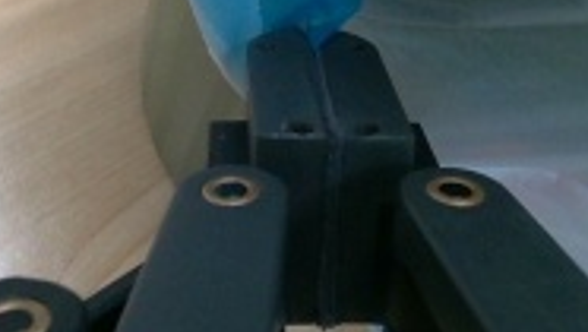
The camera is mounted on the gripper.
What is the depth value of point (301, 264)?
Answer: 9.3 centimetres
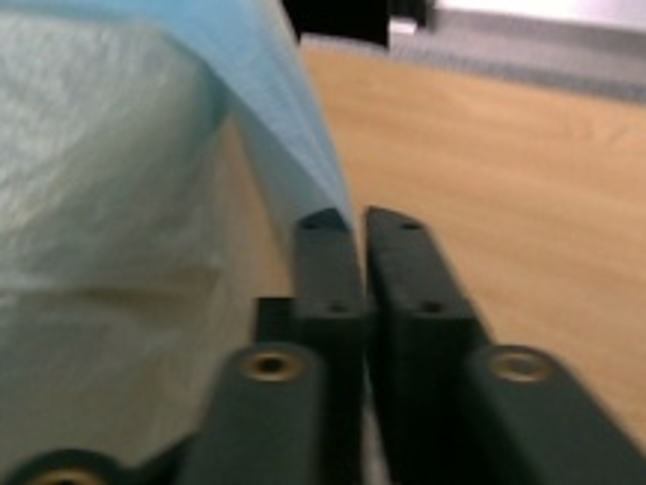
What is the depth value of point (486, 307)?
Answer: 31.0 centimetres
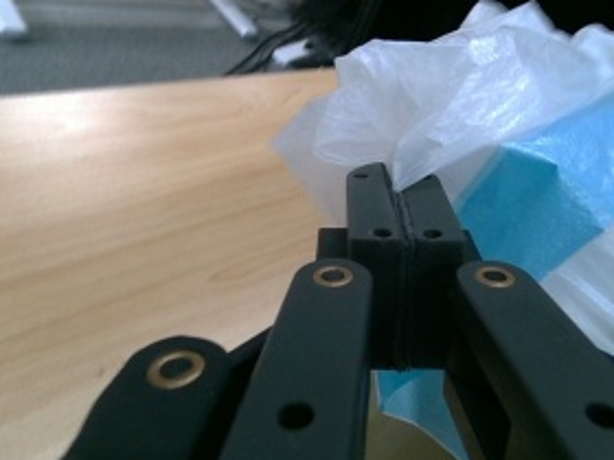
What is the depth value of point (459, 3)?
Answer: 138.1 centimetres
